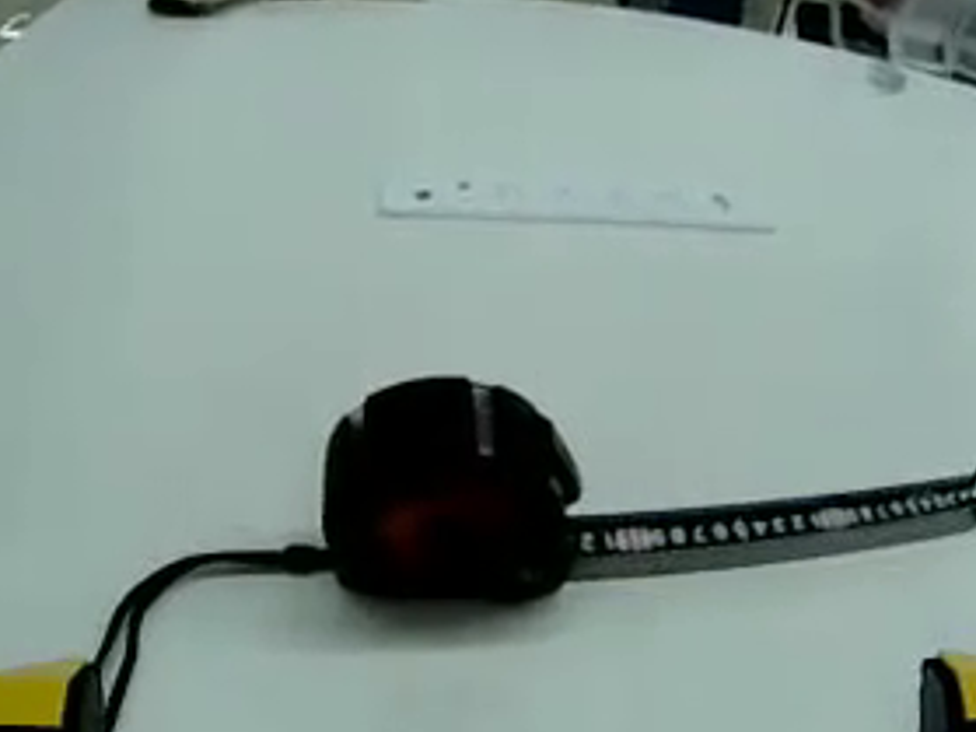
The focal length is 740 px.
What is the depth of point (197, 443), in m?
0.302
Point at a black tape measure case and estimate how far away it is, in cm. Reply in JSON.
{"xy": [456, 488], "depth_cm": 22.2}
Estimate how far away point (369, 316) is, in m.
0.389
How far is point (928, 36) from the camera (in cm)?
268.0
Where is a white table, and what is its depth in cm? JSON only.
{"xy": [176, 194], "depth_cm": 45.5}
